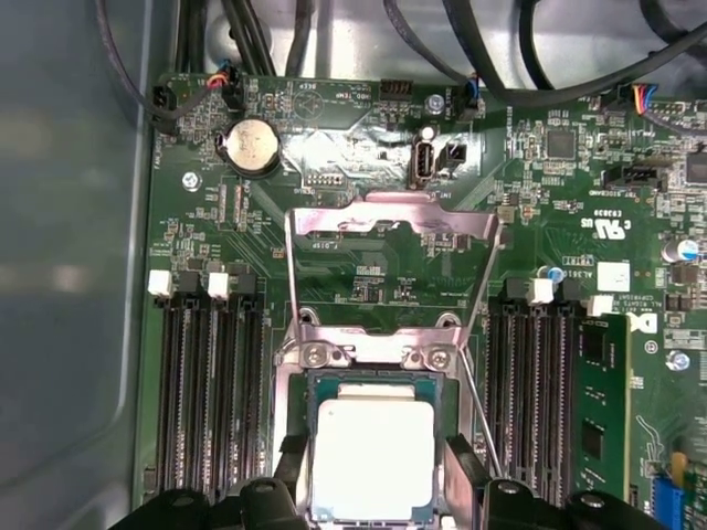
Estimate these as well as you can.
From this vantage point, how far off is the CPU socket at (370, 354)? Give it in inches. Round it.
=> 6 in
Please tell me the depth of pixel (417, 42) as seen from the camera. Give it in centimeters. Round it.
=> 13 cm
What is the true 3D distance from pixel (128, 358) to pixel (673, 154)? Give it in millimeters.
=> 229 mm
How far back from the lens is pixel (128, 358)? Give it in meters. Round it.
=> 0.16 m
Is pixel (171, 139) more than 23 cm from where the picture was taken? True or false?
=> false
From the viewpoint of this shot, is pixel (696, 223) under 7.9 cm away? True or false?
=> false
